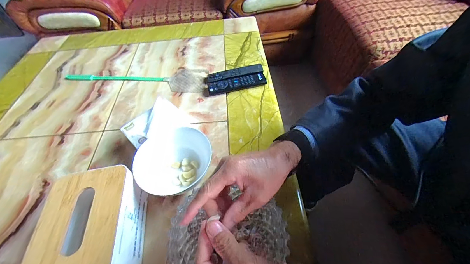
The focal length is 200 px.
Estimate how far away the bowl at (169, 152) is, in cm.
40.0
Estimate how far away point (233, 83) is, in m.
0.552
